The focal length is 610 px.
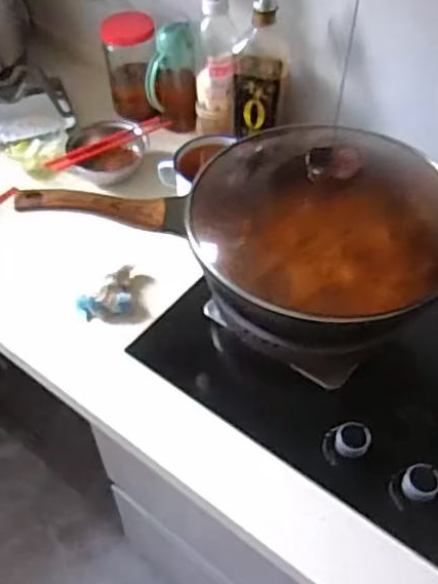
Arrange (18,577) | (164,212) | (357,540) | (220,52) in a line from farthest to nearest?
(18,577) > (220,52) > (164,212) > (357,540)

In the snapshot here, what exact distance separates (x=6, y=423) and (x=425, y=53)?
1.366 m

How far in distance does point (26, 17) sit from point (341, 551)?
1245 mm

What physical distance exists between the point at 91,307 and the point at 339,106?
521 mm

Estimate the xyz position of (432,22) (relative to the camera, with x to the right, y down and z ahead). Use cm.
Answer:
(33.1, -41.7, 99.7)

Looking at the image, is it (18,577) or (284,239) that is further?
(18,577)

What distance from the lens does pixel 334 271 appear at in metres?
0.785

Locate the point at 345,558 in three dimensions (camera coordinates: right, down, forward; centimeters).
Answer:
(13.8, 29.3, 65.5)

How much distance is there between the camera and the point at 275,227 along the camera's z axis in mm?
797

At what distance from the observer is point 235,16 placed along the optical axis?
39.92 inches

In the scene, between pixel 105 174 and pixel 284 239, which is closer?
pixel 284 239

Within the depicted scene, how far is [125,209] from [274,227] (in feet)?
0.630

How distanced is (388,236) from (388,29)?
1.379 feet

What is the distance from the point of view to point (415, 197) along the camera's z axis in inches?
31.38

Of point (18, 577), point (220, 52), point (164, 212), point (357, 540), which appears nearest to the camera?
point (357, 540)

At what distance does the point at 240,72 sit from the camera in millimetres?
984

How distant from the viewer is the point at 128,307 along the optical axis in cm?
87.0

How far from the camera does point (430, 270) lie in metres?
0.759

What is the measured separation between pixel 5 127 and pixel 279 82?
50.8 cm

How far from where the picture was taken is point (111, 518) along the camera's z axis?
1476 millimetres

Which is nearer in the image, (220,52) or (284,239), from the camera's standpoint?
(284,239)

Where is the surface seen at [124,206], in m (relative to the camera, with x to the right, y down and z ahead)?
(-0.121, -0.107, 0.783)

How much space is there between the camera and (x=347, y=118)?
3.380 ft
